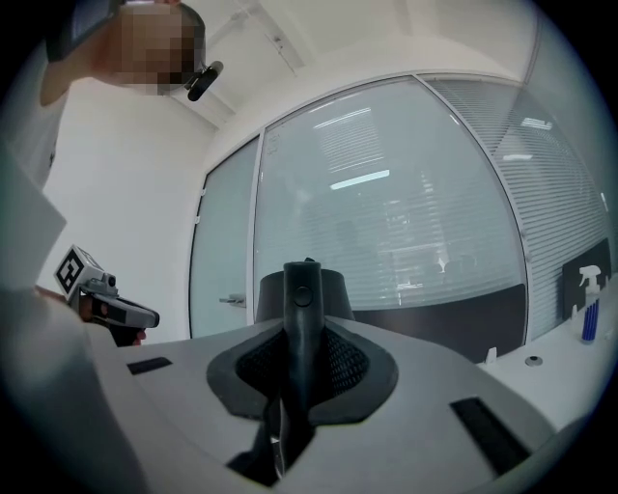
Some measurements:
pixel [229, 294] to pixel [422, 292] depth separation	45 cm.
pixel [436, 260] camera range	41 cm.
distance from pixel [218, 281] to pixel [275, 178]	82 cm.
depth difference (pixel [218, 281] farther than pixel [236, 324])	15 cm.
